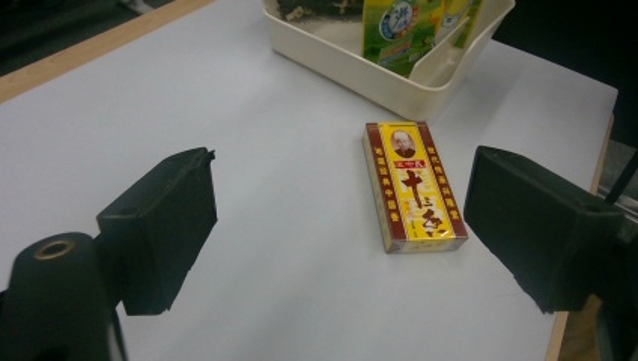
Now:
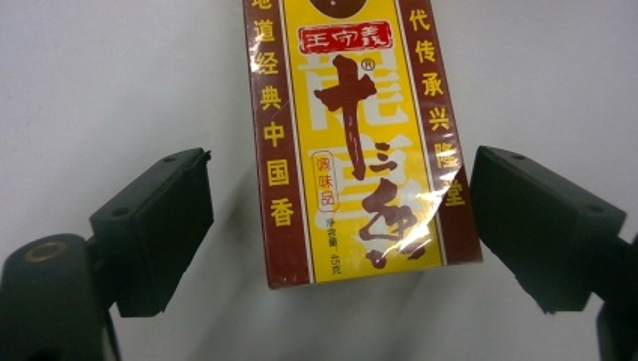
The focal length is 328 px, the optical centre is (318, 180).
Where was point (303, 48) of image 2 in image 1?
[395, 167]
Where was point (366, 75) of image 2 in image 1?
[418, 176]
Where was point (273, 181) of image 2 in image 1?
[390, 207]
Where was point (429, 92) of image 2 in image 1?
[441, 182]
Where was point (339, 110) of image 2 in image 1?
[410, 186]
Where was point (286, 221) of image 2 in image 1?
[396, 220]
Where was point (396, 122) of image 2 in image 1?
[430, 191]
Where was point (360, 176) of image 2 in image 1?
[420, 207]
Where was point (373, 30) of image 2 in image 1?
[419, 162]
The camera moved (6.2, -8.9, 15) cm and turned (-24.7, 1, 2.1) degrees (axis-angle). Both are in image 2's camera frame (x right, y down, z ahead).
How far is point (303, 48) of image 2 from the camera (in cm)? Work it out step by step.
Match in image 1: (395, 167)
Lens distortion: small
Corrected for the turn = (395, 167) rotated by (24.7, -1, -2.1) degrees = (395, 10)
Parallax in x = 395 - 303 = 92 px
Pixels from centre = 395 - 318 = 77 px
Depth = (focal length * move right - pixels from centre * move ahead) / parallax = (328 * 6.2 - 77 * 15) / 92 = (2033.6 - 1155) / 92 = 878.6 / 92 = 9.6 cm
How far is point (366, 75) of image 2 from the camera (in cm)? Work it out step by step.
Match in image 1: (418, 176)
Lens distortion: small
Corrected for the turn = (418, 176) rotated by (24.7, -1, -2.1) degrees = (419, 21)
Parallax in y = 21 - 75 = -54 px
Pixels from centre = 21 - 180 = -159 px
Depth = (focal length * move down - pixels from centre * move ahead) / parallax = (328 * (-8.9) - (-159) * 15) / (-54) = (-2919.2 - (-2385)) / (-54) = -534.2 / (-54) = 9.9 cm
